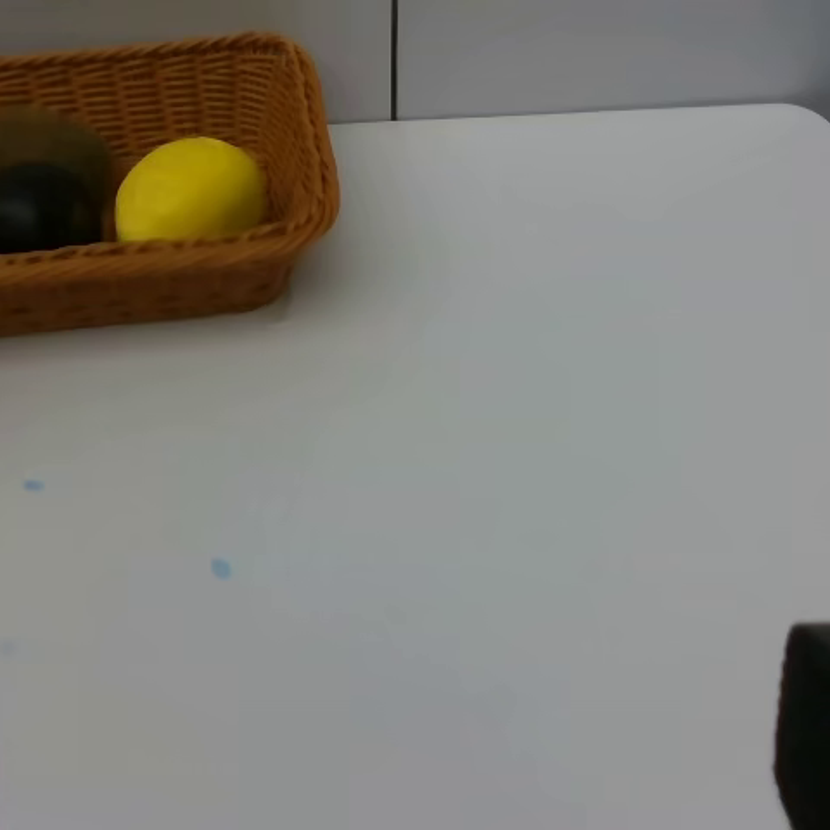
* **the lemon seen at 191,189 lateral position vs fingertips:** Left 80 mm.
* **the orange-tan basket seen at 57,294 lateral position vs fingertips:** Left 144 mm.
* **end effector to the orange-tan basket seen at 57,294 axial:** 397 mm.
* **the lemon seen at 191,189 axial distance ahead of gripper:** 422 mm.
